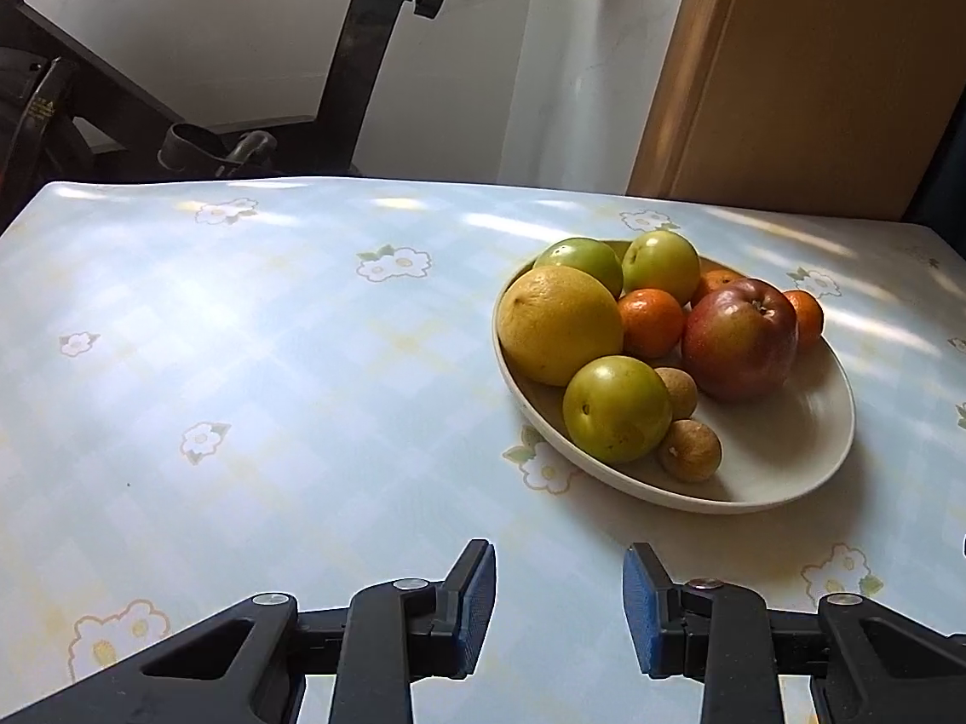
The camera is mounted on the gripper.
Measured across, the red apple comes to 0.058 m.
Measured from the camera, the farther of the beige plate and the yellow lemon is the beige plate.
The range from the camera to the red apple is 0.295 m.
